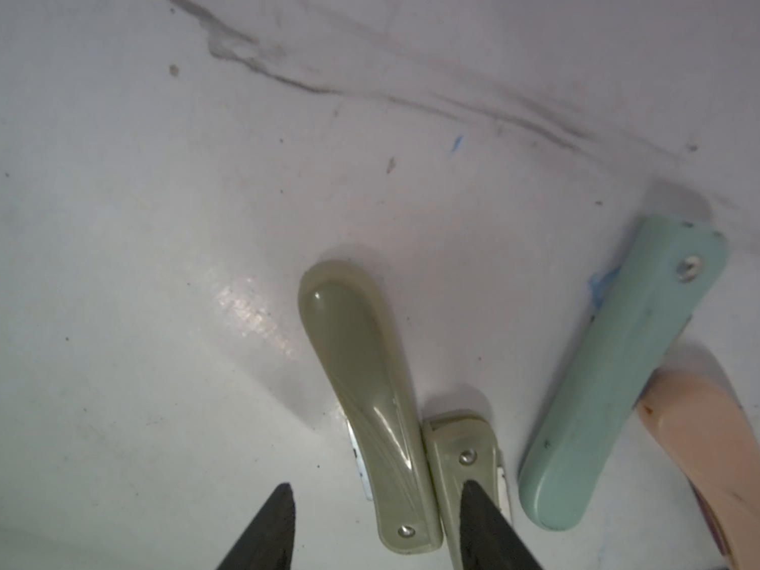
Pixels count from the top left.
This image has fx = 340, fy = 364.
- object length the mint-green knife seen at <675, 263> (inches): 4
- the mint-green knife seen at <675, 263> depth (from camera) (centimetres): 9
